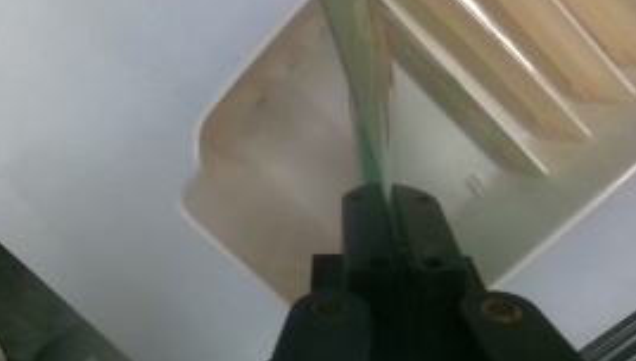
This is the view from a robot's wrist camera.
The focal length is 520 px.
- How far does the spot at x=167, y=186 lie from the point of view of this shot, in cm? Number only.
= 31
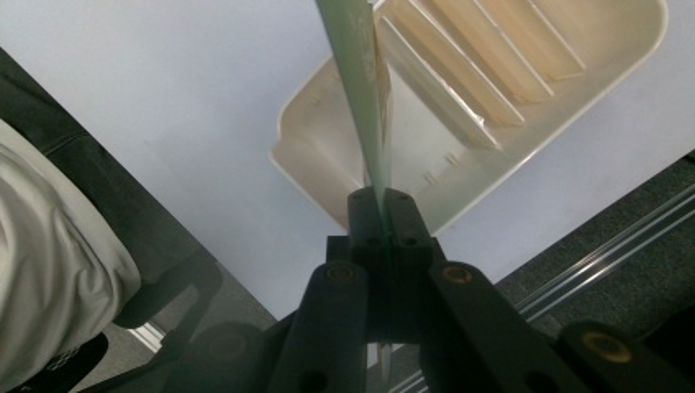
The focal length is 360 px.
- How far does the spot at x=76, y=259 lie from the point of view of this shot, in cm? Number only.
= 46
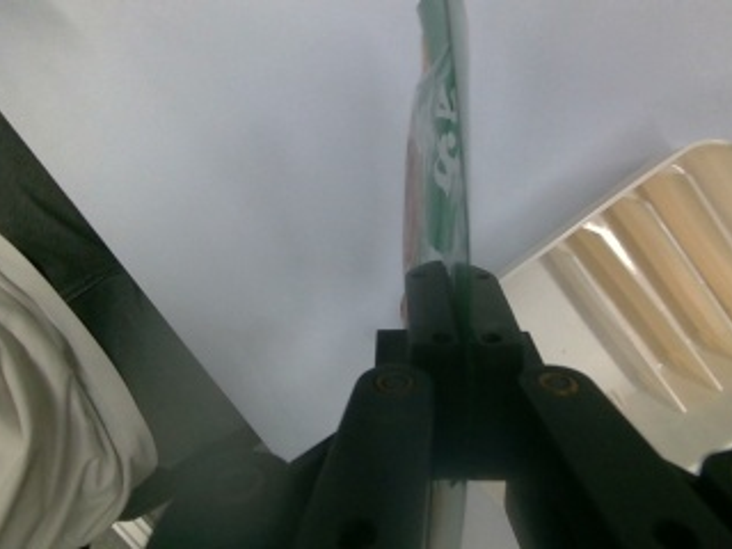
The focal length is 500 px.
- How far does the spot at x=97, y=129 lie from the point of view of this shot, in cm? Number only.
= 36
